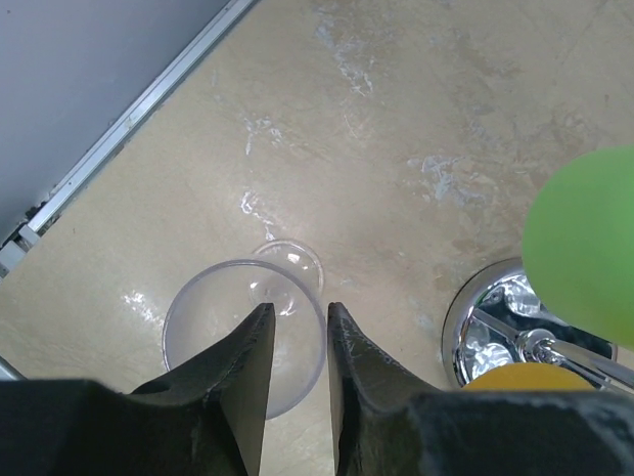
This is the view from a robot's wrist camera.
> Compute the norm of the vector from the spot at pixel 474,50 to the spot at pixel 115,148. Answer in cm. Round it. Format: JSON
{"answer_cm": 33}
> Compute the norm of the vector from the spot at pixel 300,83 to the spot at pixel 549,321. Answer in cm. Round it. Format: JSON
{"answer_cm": 29}
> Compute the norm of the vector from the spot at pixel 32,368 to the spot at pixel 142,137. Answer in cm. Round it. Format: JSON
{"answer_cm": 21}
